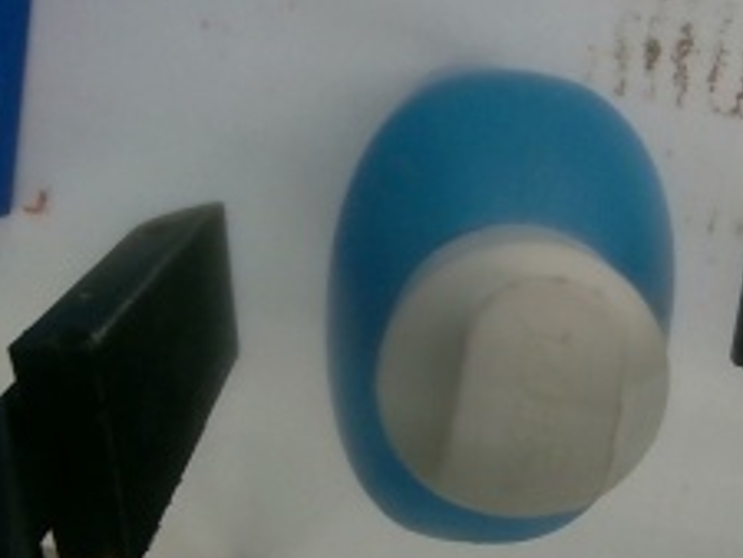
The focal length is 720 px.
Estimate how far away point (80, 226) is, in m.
0.267
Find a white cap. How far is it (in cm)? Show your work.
Pixel: (526, 361)
Opposite edges: (397, 314), (651, 441)
Apparent span = √((651 − 397)² + (441 − 314)²) = 284 px
Real span ≈ 3.0 cm
Distance from the camera = focal length × real span ÷ apparent span = 720 × 3.0 ÷ 284 = 7.6 cm
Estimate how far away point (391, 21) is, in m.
0.251
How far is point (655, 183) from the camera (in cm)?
25.5
